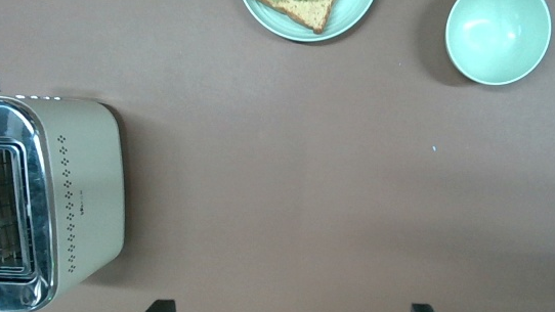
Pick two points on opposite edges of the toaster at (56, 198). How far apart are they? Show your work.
True size ≈ 24.7 cm
Edges: (56, 97), (56, 297)
Size in pixels = 297 - 97 = 200 px
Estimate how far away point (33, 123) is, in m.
0.427
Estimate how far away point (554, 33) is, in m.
0.560
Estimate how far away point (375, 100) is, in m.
0.582
